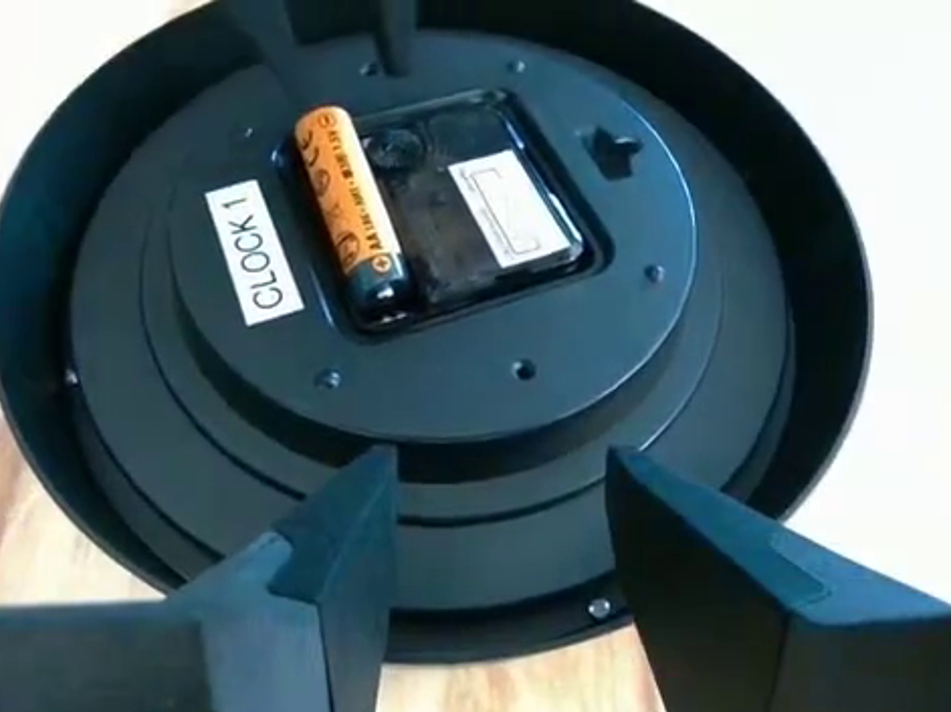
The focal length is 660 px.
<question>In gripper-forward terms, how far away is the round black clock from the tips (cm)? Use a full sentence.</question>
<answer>Measured along the approach axis, the fingertips are short of the round black clock by 4.2 centimeters.</answer>
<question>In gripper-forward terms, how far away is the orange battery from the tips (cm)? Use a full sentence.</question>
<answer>Measured along the approach axis, the fingertips are short of the orange battery by 5.7 centimeters.</answer>
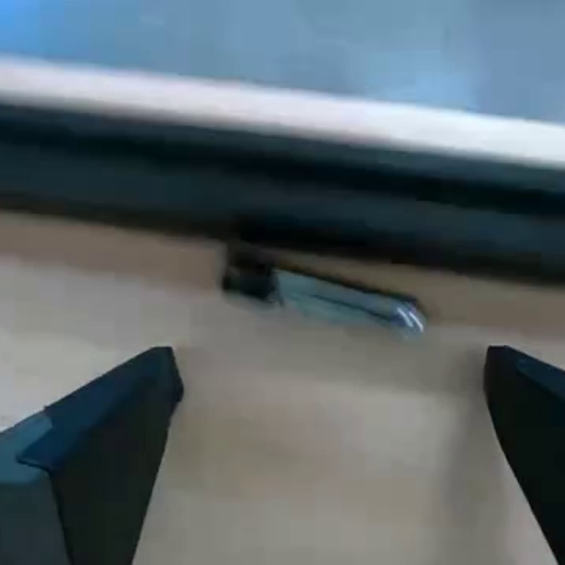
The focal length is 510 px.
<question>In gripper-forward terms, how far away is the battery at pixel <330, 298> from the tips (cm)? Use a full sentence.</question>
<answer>Measured along the approach axis, the fingertips are short of the battery at pixel <330, 298> by 0.6 centimeters.</answer>
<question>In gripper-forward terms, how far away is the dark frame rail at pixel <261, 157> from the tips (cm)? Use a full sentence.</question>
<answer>Measured along the approach axis, the fingertips are short of the dark frame rail at pixel <261, 157> by 1.0 centimeters.</answer>
